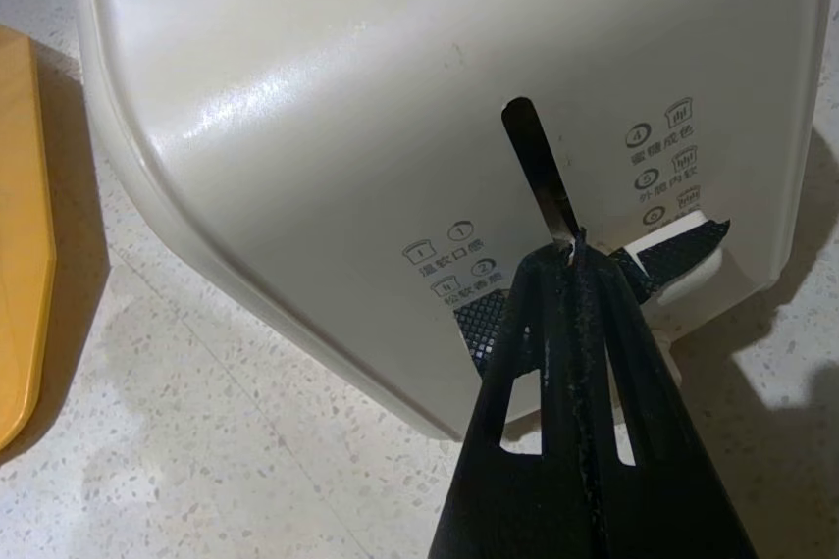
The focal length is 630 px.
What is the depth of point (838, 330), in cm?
21.6
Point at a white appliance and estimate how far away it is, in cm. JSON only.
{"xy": [307, 72], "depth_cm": 9.3}
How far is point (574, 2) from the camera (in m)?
0.089
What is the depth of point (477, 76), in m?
0.094
